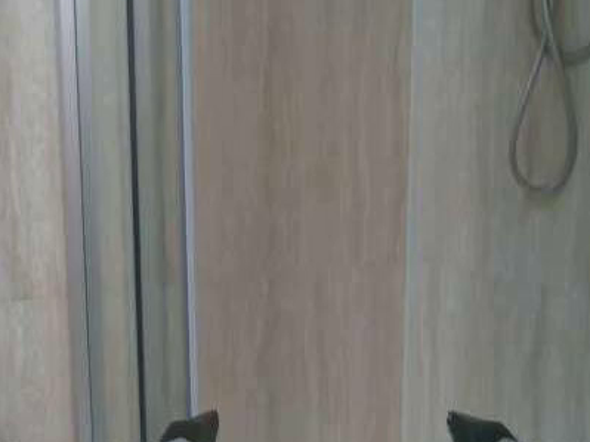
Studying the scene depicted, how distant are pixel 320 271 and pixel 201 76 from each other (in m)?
0.445

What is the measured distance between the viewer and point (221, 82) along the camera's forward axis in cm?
104.0

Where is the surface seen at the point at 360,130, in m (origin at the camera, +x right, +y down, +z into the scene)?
(0.169, -0.171, 1.237)

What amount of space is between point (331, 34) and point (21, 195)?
71.6 centimetres

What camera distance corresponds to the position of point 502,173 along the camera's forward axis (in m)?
1.082

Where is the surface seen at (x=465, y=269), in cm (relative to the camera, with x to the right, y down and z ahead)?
(42.1, 8.9, 117.1)

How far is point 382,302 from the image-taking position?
130.0 cm

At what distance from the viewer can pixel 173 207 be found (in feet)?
1.780

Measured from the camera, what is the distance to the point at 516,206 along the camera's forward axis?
1.054 meters

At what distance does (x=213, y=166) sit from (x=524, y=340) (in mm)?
733

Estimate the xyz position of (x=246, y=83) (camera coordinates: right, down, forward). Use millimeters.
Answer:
(-102, -223, 1069)

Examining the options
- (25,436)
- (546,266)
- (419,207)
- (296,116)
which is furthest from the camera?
(419,207)

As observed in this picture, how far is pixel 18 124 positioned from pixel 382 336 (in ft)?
3.013

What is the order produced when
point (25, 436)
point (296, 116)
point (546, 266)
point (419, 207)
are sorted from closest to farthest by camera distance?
point (25, 436) < point (546, 266) < point (296, 116) < point (419, 207)

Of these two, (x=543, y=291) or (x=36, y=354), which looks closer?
(x=36, y=354)

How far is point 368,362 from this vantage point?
1289mm

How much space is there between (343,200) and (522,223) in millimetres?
417

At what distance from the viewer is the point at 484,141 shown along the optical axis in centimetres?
112.0

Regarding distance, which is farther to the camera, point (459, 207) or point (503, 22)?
point (459, 207)

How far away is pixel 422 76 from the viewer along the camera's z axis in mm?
1279

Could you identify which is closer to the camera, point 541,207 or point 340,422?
point 541,207

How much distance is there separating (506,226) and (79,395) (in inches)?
36.51

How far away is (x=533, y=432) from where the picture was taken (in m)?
1.015
